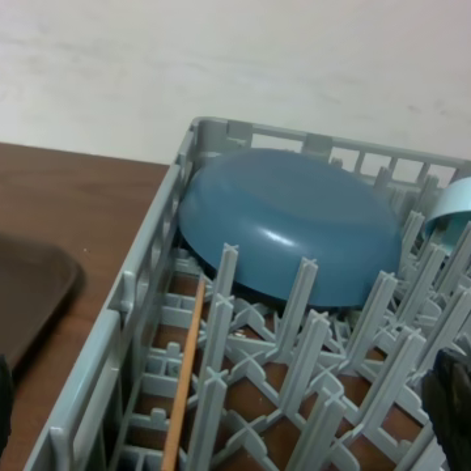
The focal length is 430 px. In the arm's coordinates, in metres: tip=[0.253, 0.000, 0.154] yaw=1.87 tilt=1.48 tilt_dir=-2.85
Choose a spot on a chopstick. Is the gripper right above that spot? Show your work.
Chopstick: at (179, 404)
Where the gripper would land: below the picture
Error right in the picture ≈ -0.005 m
Error up in the picture ≈ 0.107 m
Picture right, in the arm's axes = (cos(yaw), sin(yaw)) = (cos(1.87), sin(1.87)) = (-0.295, 0.956)
Picture up, in the arm's axes = (-sin(yaw), cos(yaw)) = (-0.956, -0.295)
Move = error right · picture right + error up · picture up = -0.005 · (-0.295, 0.956) + 0.107 · (-0.956, -0.295) = (-0.101, -0.036) m
New position = tip + move = (0.253, 0.000) + (-0.101, -0.036) = (0.152, -0.036) m
Length of the move = √((-0.101)² + (-0.036)²) = 0.107 m
Lined up (within 0.02 m)? 0.107 ≥ 0.02, so no
